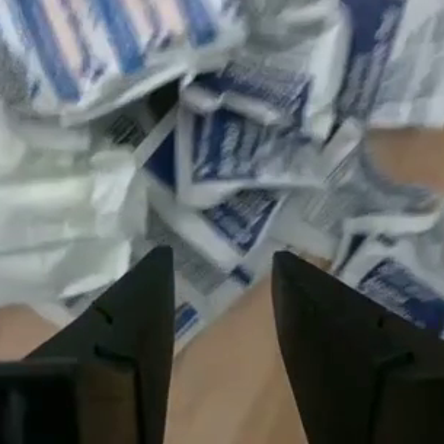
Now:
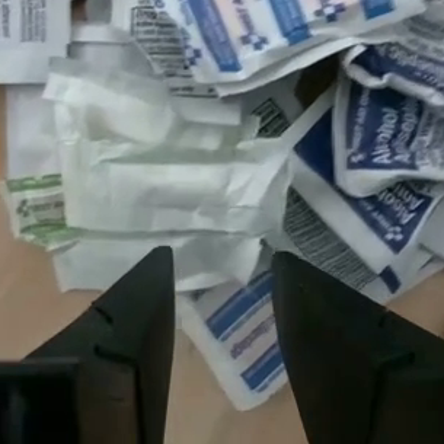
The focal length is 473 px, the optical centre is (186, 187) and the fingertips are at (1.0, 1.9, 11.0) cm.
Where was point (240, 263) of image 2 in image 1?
[116, 265]
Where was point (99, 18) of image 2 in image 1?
out of view
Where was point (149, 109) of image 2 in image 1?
[2, 135]
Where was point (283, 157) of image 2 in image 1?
[135, 172]
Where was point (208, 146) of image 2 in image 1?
[65, 163]
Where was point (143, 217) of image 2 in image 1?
[17, 235]
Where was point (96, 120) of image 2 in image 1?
out of view
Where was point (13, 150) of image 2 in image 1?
out of view
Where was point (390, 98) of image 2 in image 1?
[229, 115]
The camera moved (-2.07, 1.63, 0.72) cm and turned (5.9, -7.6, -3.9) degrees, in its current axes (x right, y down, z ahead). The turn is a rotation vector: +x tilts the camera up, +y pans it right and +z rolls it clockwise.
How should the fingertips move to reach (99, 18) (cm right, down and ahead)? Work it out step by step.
Same point in image 1: out of view, so can't triangulate
Depth by eye ≈ 12.4 cm
Right of the camera = (x - centre x) × depth / focal length = (99 - 186) × 12.4 / 473 = -2.3 cm
Down from the camera = (y - centre y) × depth / focal length = (18 - 187) × 12.4 / 473 = -4.4 cm
Offset = (right, down, depth) - fingertips = (-2.3, -4.4, 12.4) - (1.0, 1.9, 11.0) = (-3.3, -6.3, 1.4) cm
Between the fingers? no
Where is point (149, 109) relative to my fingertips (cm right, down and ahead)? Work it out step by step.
Same point in image 1: (2, 135)
Lens distortion: small
With the camera's turn undone = (2, 135) rotated by (-5.9, 7.6, 3.9) degrees = (74, 175)
Parallax in x = 74 - 149 = -75 px
Pixels from centre = 74 - 186 = -112 px
Depth = (focal length × move right - pixels from centre × move ahead) / parallax = (473 × (-2.07) - (-112) × 0.72) / (-75) = (-979.11 - (-80.64)) / (-75) = -898.47 / (-75) = 12.0 cm
Right of the camera = (x - centre x) × depth / focal length = (149 - 186) × 12.0 / 473 = -0.9 cm
Down from the camera = (y - centre y) × depth / focal length = (109 - 187) × 12.0 / 473 = -2.0 cm
Offset = (right, down, depth) - fingertips = (-0.9, -2.0, 12.0) - (1.0, 1.9, 11.0) = (-1.9, -3.9, 1.0) cm
Between the fingers? no
